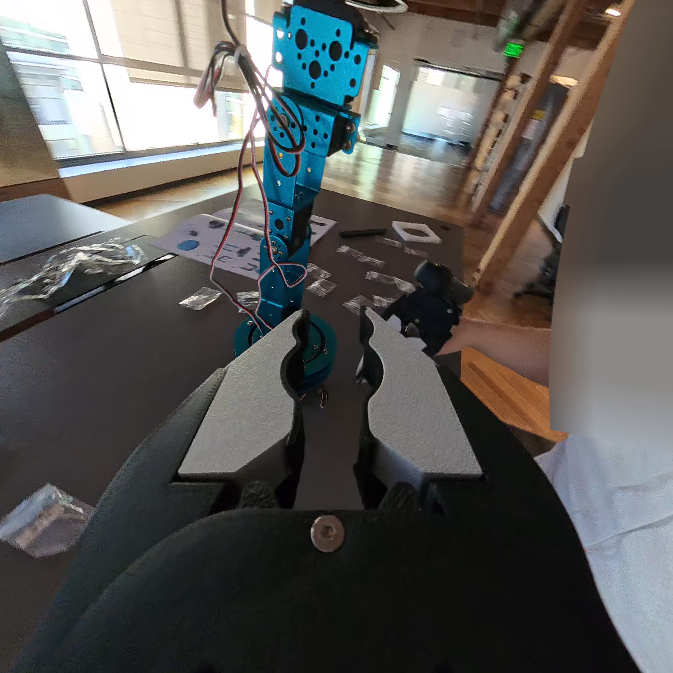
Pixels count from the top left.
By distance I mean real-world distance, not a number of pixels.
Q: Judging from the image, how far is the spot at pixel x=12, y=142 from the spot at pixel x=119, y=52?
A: 188.6 centimetres
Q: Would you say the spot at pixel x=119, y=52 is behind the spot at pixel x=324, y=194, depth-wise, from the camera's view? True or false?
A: true
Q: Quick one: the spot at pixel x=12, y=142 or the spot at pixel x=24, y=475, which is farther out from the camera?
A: the spot at pixel x=12, y=142
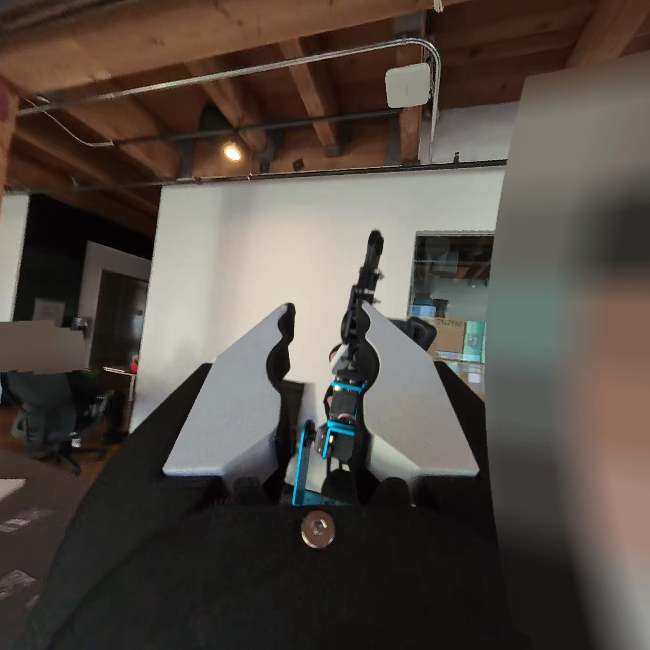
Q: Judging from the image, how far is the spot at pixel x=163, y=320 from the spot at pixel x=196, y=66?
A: 223.3 centimetres
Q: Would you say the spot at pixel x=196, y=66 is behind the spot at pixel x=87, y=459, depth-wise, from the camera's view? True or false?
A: false
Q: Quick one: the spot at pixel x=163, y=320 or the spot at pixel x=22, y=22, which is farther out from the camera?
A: the spot at pixel x=163, y=320
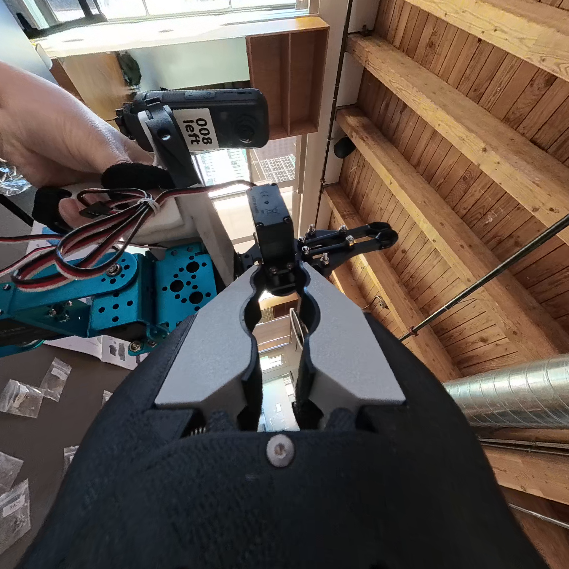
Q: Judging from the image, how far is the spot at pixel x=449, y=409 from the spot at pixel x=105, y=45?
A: 317.5 centimetres
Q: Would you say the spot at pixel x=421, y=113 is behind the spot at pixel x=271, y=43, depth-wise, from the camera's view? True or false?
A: false
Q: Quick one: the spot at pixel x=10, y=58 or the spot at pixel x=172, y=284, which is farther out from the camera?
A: the spot at pixel x=10, y=58
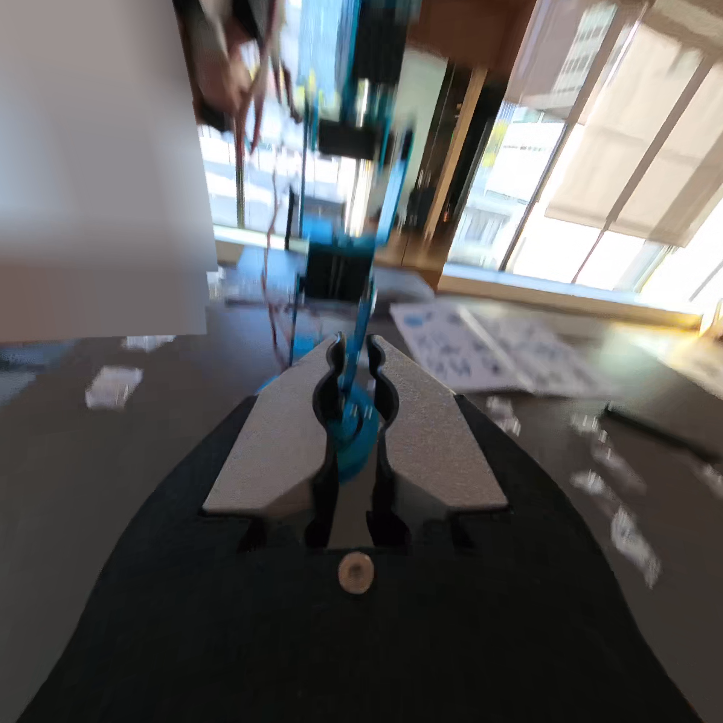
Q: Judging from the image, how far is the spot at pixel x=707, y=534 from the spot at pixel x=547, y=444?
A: 18.2 centimetres
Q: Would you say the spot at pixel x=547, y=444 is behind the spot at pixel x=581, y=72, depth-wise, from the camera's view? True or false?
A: false
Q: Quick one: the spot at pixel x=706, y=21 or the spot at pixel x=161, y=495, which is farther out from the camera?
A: the spot at pixel x=706, y=21
